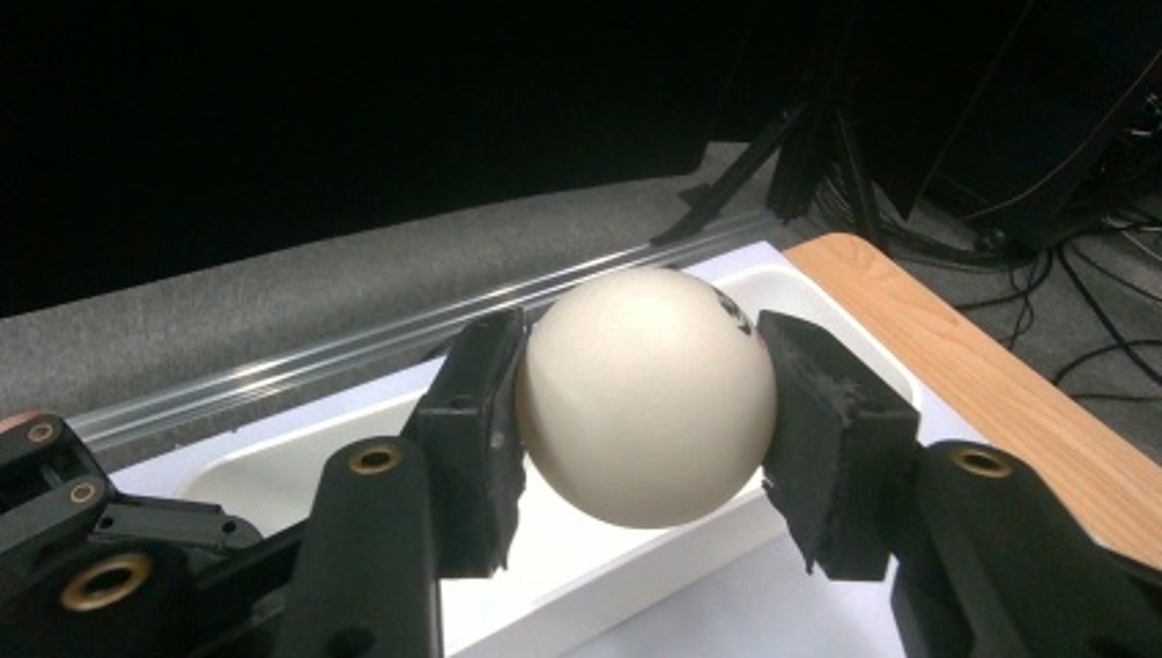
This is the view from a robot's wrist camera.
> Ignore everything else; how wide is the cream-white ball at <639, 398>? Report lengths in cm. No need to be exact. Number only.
4
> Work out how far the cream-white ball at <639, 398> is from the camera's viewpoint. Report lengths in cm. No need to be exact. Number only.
8
